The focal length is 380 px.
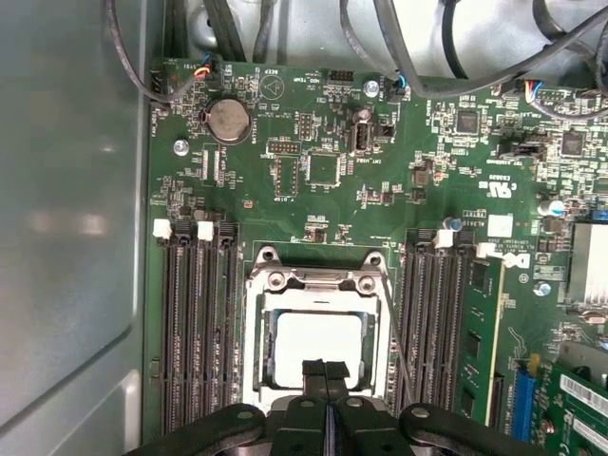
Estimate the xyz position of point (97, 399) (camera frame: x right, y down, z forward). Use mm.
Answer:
(-86, 69, 155)

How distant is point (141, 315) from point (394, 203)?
0.478ft

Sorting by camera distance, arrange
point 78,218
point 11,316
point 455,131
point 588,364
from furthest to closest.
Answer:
point 455,131 > point 588,364 > point 78,218 > point 11,316

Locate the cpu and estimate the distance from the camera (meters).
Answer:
(313, 344), 0.194 meters

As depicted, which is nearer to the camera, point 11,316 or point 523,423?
point 11,316

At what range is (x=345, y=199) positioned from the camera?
0.198 metres

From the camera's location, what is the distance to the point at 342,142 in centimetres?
19.6

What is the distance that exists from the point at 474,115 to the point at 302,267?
0.121m

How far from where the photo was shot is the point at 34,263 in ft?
0.369

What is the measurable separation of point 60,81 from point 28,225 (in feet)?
0.159

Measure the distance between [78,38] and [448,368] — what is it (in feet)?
0.734

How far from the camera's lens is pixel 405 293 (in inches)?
7.87

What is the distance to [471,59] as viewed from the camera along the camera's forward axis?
0.209 meters

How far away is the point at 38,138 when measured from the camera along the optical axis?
0.111m

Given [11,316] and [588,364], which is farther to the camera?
[588,364]

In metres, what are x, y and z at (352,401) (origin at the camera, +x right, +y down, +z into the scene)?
(0.015, 0.053, 0.117)

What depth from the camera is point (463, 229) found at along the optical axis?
0.663 feet

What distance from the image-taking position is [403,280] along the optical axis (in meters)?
0.202
